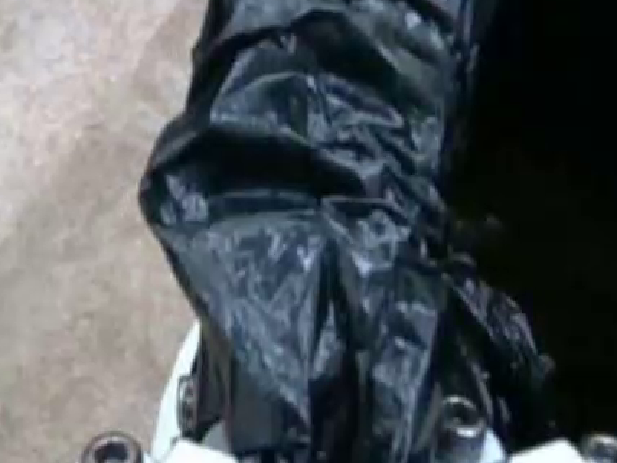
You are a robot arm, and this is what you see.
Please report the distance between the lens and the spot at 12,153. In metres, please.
Around 0.50 metres

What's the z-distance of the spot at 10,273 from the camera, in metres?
Around 0.45 metres

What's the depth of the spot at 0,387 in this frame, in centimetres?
Around 41 centimetres

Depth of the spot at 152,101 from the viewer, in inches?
Around 22 inches

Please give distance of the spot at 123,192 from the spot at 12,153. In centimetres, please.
Around 9 centimetres

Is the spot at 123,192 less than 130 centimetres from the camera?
Yep

